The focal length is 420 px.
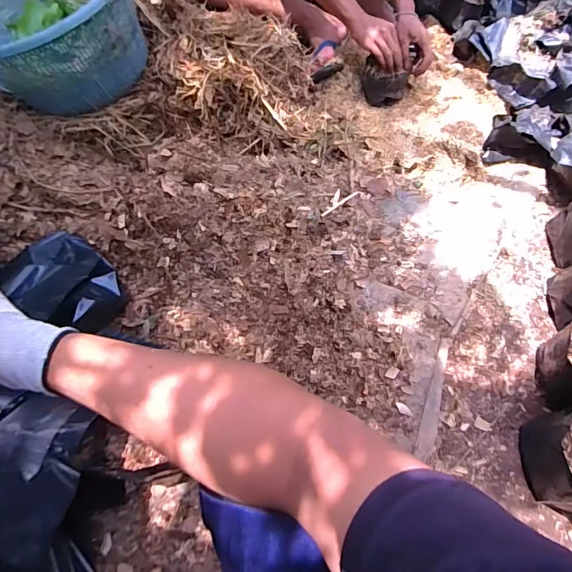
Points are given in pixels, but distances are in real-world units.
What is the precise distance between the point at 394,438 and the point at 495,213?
530 mm

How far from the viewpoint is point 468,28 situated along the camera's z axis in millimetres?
982

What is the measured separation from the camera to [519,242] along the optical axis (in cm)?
83.8

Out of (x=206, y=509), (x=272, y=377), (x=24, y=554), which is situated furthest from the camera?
(x=24, y=554)

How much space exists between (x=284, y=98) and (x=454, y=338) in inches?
24.97

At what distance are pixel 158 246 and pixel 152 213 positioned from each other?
6.5cm

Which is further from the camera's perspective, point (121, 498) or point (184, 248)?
point (184, 248)

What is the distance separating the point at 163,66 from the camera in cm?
85.6

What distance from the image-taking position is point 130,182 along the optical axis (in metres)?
0.891

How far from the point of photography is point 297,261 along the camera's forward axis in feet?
2.735

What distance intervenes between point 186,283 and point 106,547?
42.6 centimetres

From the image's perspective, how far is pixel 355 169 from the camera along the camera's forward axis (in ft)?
3.010

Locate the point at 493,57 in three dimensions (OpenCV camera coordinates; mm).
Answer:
(511, -563, 921)

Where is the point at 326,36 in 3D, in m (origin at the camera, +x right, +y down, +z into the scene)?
(0.107, -0.629, 1.000)

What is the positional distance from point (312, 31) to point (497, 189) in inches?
23.60

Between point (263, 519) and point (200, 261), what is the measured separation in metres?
0.537

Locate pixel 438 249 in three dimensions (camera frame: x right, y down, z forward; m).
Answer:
(0.329, -0.079, 0.845)

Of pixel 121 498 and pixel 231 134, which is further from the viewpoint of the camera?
pixel 231 134

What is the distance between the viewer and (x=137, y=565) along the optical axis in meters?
0.703

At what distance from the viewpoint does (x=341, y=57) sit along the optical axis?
39.82 inches

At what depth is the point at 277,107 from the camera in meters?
0.916

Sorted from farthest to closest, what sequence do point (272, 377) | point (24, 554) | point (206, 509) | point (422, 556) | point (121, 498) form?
point (121, 498) > point (24, 554) > point (206, 509) > point (272, 377) > point (422, 556)

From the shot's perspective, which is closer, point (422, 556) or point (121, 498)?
point (422, 556)
